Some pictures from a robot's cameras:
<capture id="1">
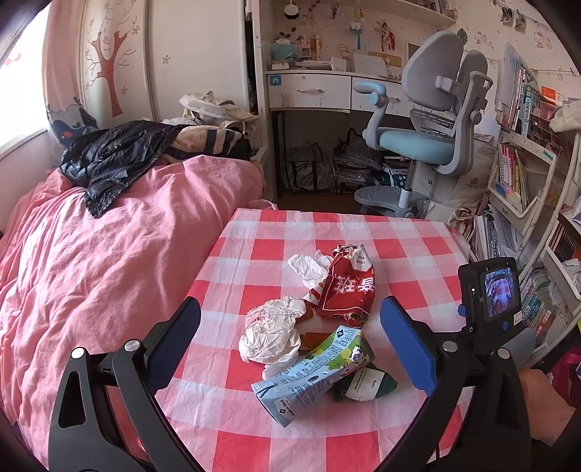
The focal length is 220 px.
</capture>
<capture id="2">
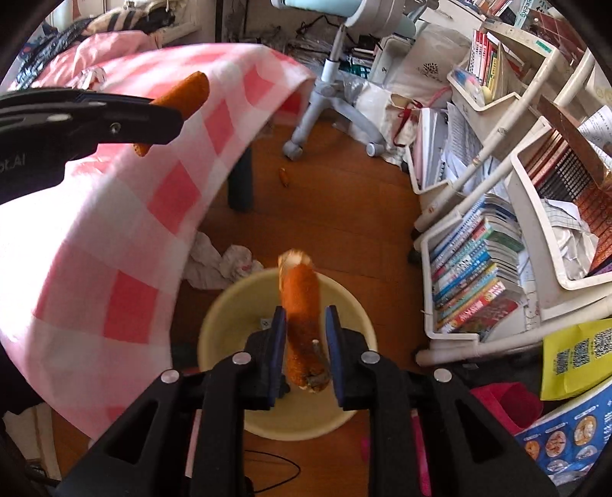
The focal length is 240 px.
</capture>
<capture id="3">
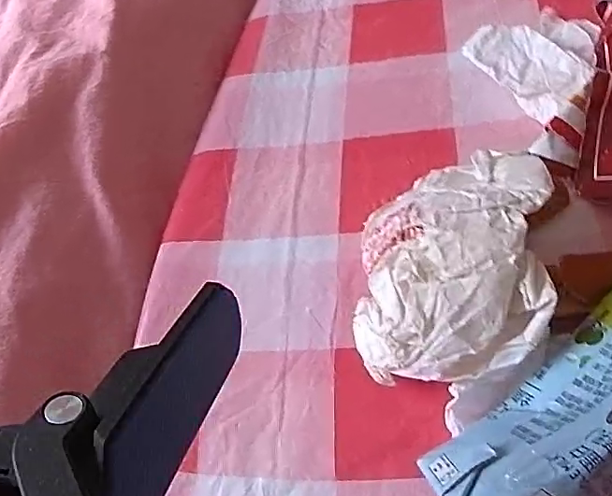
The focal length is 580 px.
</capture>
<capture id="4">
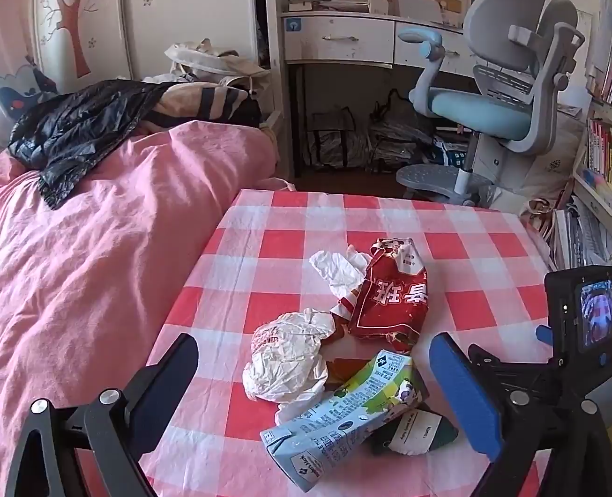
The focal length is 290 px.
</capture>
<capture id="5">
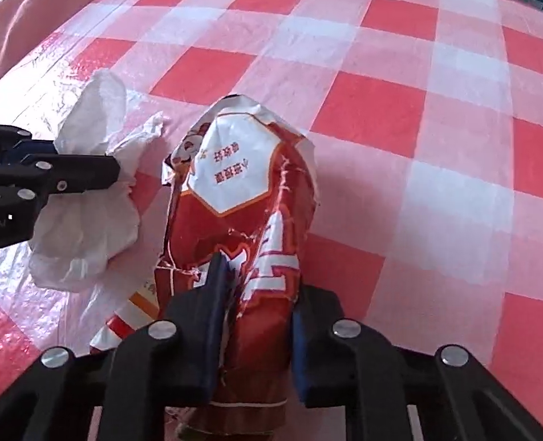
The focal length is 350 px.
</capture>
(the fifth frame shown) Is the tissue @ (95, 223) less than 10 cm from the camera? no
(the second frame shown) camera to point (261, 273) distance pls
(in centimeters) 28.7 cm
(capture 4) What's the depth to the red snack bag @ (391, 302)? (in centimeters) 29.0 cm
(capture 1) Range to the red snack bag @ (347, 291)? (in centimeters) 30.7 cm
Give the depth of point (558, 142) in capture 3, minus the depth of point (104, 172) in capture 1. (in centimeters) -33.9 cm
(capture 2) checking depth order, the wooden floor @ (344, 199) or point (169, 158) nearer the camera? point (169, 158)
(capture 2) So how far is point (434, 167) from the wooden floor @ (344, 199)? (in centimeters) 29.7 cm
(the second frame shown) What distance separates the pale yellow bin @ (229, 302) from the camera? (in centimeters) 27.4 cm
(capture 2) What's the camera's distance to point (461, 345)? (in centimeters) 36.6 cm
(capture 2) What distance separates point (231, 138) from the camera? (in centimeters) 26.1 cm
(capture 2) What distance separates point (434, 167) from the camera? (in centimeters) 57.5 cm
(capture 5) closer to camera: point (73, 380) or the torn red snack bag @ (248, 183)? point (73, 380)
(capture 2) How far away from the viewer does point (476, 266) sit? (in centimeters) 41.7 cm
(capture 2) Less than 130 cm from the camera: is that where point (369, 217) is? yes
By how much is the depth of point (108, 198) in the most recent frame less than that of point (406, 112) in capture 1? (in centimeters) 76.8 cm
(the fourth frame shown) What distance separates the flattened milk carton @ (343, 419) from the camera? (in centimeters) 17.3 cm
